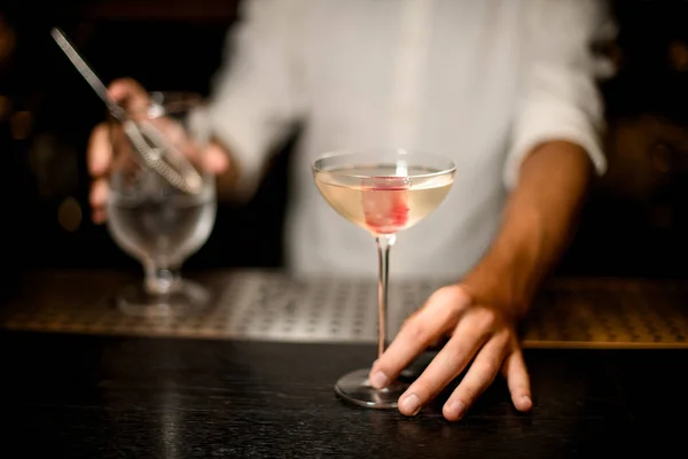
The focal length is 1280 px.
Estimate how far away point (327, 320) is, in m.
0.971
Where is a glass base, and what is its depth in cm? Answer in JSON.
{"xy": [165, 302], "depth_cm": 100.8}
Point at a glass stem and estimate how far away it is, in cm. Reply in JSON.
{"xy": [383, 287], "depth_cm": 83.9}
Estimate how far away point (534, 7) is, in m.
1.258
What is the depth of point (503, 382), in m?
0.852
